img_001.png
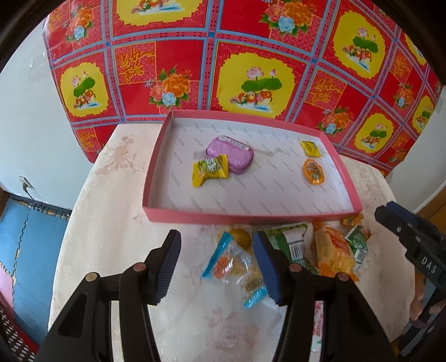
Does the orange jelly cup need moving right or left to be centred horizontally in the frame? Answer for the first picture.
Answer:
left
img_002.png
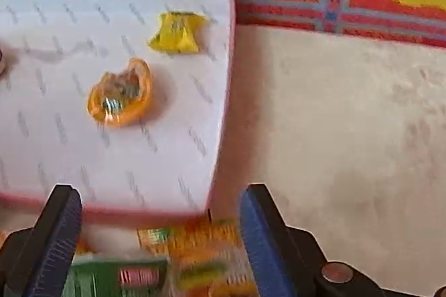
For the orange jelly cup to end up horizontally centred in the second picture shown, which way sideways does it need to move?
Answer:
right
